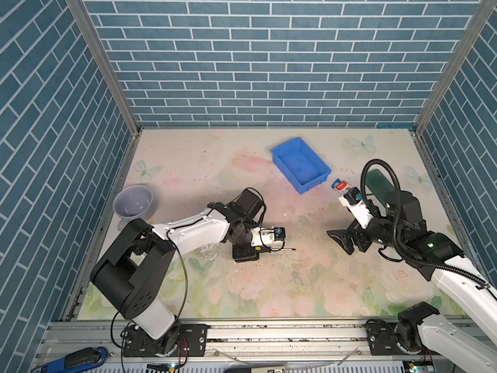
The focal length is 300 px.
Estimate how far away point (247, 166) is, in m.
1.117
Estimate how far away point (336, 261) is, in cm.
88.7
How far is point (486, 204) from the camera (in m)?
0.900
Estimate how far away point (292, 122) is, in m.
1.252
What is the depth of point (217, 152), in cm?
116.4
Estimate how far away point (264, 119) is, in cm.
124.8
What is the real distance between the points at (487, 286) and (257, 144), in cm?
83.7
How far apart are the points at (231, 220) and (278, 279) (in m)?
0.321
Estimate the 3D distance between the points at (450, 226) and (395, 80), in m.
0.535
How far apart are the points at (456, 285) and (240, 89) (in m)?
0.879
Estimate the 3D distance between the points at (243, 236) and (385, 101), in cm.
78.9
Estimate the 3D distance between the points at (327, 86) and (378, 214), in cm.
55.2
